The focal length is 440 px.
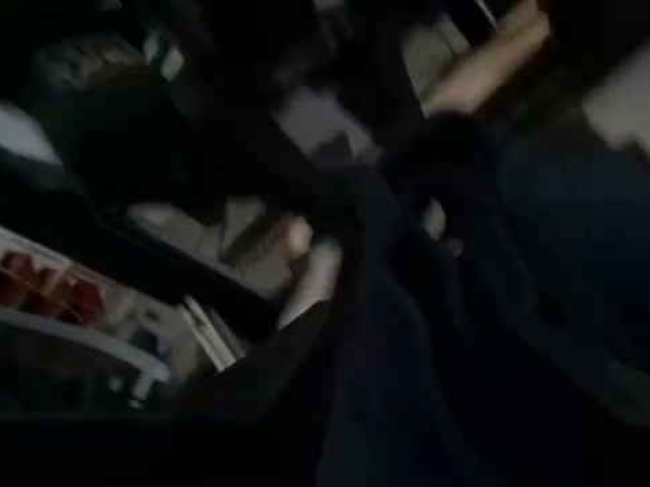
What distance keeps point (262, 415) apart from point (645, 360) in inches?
4.65

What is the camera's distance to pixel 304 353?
0.256ft

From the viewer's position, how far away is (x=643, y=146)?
23.7cm

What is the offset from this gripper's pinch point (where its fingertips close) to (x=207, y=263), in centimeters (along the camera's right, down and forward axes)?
(-11.5, -0.3, 26.0)

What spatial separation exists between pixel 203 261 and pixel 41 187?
119 millimetres

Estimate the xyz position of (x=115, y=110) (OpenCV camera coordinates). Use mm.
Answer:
(-67, -43, 149)

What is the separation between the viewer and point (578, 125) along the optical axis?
0.28m

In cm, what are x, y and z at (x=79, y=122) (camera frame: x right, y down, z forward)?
(-7.7, -3.8, 14.5)

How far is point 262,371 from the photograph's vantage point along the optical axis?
71mm

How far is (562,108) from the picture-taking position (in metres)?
0.30

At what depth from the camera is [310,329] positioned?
8.8cm

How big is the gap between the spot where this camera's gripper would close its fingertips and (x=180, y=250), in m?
0.28

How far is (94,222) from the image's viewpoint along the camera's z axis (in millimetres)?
324

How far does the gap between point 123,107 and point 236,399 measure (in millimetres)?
122

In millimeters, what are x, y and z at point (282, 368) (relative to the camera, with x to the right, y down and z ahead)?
(-7, 20, 72)

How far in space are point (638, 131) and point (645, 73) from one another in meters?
0.05

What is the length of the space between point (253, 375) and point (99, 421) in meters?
0.03

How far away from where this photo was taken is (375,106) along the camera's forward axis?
0.20 m

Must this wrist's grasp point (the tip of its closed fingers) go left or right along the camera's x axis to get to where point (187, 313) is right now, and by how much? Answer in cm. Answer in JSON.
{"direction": "left", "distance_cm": 13.0}

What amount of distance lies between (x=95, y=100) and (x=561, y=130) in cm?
27.6

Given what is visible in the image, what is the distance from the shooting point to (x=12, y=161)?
30.1 cm
